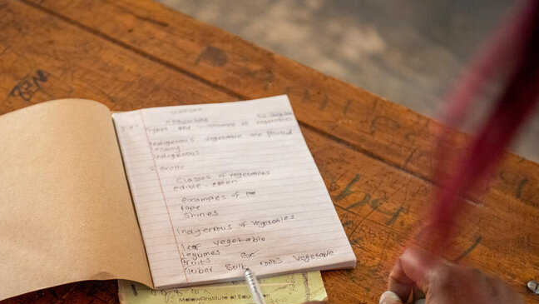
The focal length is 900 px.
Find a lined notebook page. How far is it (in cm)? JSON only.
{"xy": [228, 192], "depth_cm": 74.1}
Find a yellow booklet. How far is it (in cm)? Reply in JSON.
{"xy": [218, 296], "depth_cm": 67.8}
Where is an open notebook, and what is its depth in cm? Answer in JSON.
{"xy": [141, 196], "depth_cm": 73.0}
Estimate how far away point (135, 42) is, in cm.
87.4
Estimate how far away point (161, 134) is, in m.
0.780
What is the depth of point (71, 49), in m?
0.857
